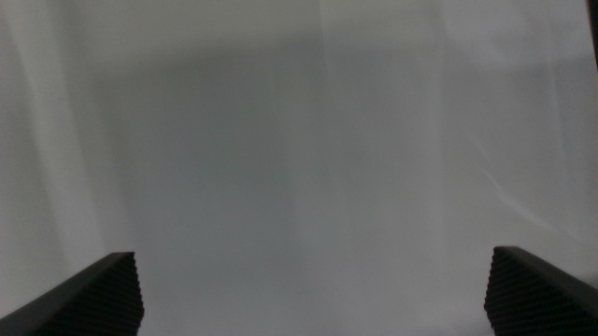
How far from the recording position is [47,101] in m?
0.49

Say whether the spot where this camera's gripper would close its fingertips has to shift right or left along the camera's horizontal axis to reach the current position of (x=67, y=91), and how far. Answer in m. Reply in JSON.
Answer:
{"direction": "left", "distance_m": 0.269}

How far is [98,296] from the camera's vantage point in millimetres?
96

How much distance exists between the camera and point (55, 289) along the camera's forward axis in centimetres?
9.0

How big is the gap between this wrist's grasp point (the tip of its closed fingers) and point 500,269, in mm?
48

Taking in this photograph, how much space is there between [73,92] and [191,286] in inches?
10.83

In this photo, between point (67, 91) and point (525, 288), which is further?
point (67, 91)

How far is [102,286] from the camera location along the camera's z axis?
9.9cm

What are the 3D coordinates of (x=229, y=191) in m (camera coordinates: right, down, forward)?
(-0.086, 0.031, 0.523)

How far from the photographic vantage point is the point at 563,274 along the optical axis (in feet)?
0.32

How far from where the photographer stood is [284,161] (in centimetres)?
51.2

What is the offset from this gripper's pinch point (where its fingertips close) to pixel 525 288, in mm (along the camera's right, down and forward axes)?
(48, -2, -16)

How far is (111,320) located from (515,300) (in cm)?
9.9

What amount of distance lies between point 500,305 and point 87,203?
20.53 inches

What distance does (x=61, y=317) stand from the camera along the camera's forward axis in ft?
0.27

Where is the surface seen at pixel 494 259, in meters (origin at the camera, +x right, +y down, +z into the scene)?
(0.054, 0.025, 0.116)

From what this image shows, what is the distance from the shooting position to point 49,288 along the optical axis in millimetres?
546

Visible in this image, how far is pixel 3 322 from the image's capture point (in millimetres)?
83

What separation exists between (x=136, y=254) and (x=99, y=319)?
48.0 centimetres

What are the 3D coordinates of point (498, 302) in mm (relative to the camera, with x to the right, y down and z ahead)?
(55, 37, 116)

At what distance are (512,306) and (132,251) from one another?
0.51 metres

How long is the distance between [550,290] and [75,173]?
1.747 feet
